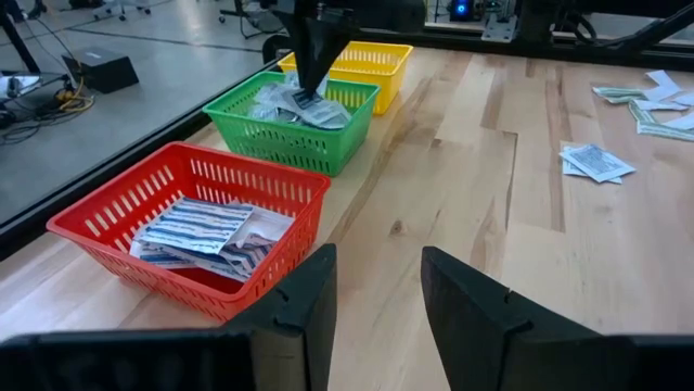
What is the current distance between the fingertips and the red basket at pixel (x=191, y=172)?
a) 24.5 cm
b) 12.1 cm
c) 17.2 cm
d) 8.5 cm
Answer:
a)
How far are the pincers' tips from the green basket at pixel (x=309, y=148)?
a) 23.0 cm
b) 157.5 cm
c) 43.6 cm
d) 82.9 cm
Answer:
a)
How should I move, left or right, to get my gripper in line with the small white-blue alcohol wipe packet at pixel (x=196, y=226)?
a) left
b) right
Answer:
a)
